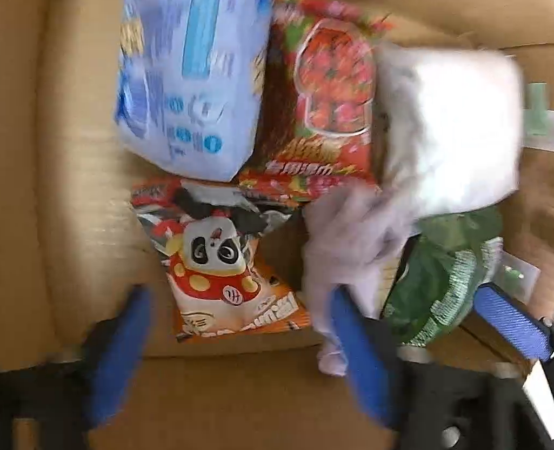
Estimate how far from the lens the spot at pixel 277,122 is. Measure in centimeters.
14.3cm

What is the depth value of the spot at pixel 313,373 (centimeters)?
20.5cm

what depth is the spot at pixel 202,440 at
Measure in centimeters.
14.4cm

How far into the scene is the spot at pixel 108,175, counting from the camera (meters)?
0.157m

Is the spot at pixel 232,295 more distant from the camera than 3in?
yes

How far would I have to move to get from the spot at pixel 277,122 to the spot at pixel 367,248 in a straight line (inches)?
2.9in

